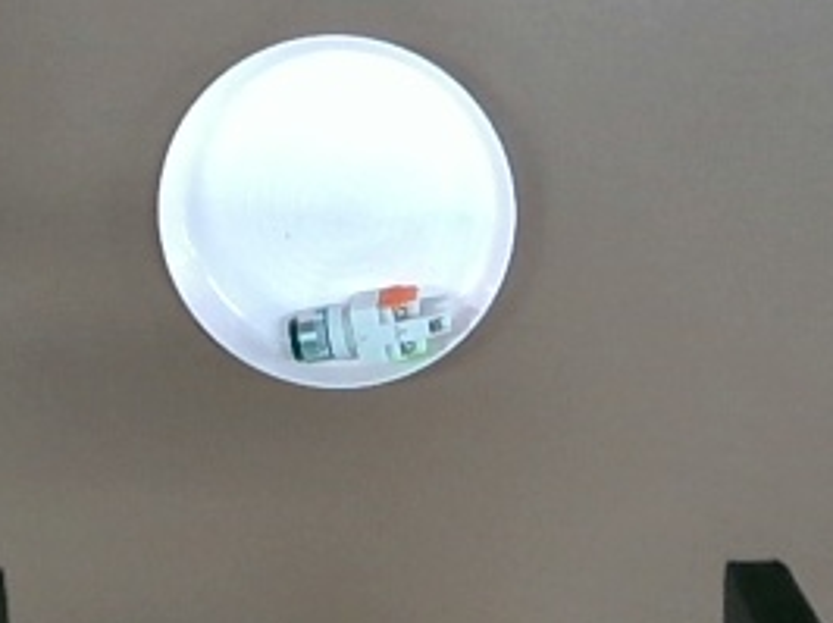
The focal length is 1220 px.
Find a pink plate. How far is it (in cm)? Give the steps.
Position in the image: (286, 173)
Edge pixels: (158, 212), (518, 212)
Span in pixels = 518 - 158 = 360 px
Actual span ≈ 18.7 cm
Depth = focal length · actual span / span in pixels = 1220 · 18.7 / 360 = 63.4 cm
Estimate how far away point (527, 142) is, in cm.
63.7
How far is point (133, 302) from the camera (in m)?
0.650
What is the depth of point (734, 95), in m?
0.632
